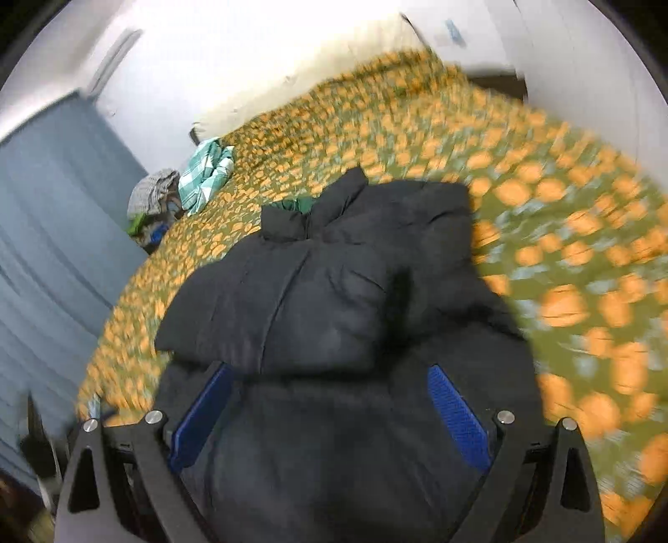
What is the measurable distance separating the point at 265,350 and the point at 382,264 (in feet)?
0.407

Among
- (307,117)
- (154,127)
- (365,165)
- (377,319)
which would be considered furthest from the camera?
(154,127)

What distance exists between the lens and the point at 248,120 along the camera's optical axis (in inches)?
51.23

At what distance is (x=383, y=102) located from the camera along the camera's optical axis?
824 mm

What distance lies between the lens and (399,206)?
0.275 m

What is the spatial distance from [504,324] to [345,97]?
1.200 meters

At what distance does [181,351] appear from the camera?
289 millimetres

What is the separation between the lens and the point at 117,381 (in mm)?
459

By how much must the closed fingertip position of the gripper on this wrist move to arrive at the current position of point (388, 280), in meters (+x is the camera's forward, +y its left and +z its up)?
(0.079, -0.048, 0.043)

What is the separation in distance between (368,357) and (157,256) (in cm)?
123.1

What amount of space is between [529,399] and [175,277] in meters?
0.782

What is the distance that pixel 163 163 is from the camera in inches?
68.81

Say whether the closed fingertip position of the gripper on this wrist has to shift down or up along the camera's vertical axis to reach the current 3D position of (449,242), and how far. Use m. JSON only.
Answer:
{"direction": "up", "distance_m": 0.077}

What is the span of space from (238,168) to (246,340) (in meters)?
1.307

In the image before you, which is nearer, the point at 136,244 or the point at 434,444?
the point at 434,444

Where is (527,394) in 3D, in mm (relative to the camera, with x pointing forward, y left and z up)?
(129, -139, -74)

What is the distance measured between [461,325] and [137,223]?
2.313 m

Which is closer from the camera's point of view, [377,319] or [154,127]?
[377,319]

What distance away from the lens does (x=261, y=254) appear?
0.306 m

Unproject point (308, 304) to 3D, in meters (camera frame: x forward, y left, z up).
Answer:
(0.218, 0.018, -0.013)

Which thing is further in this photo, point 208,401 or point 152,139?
point 152,139

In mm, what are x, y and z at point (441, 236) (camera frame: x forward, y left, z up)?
(211, -100, 47)

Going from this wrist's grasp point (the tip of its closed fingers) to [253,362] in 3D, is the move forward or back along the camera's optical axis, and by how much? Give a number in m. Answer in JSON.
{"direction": "forward", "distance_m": 0.074}

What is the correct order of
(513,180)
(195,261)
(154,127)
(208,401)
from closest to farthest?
1. (208,401)
2. (513,180)
3. (195,261)
4. (154,127)

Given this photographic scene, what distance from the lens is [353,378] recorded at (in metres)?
0.192

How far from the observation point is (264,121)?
4.048ft

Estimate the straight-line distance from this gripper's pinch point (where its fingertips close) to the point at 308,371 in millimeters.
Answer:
58
